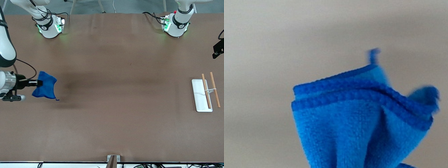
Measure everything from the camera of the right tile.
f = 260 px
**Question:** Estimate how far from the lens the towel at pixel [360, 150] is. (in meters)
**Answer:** Depth: 0.132 meters.

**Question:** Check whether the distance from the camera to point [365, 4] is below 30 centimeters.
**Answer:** No

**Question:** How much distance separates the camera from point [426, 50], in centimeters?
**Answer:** The depth is 35.7 centimeters.

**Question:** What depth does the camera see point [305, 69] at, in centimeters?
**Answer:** Estimated at 46.2 centimeters.

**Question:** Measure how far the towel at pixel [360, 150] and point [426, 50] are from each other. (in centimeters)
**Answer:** They're about 26.6 centimeters apart.

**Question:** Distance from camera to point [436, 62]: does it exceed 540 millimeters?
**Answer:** No

